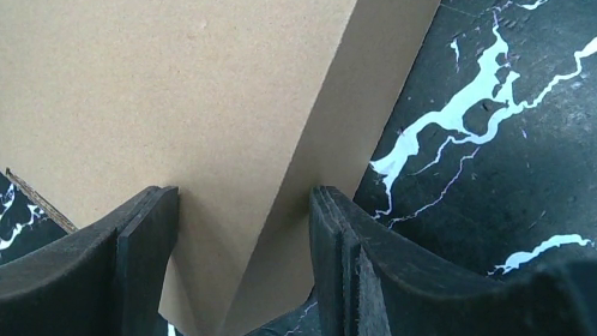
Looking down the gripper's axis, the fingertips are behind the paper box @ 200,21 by 3.8 cm.
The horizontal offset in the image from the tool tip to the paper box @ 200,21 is 1.1 cm to the left.
